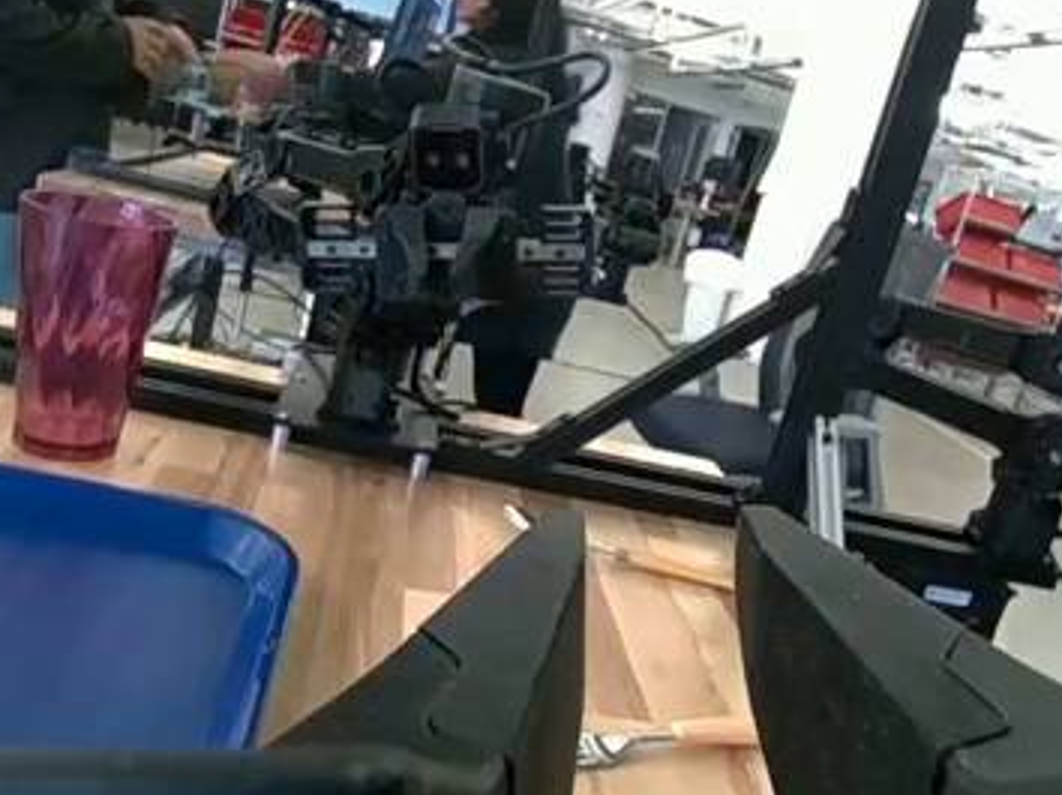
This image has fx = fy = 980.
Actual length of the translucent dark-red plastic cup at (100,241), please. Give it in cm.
17.0 centimeters
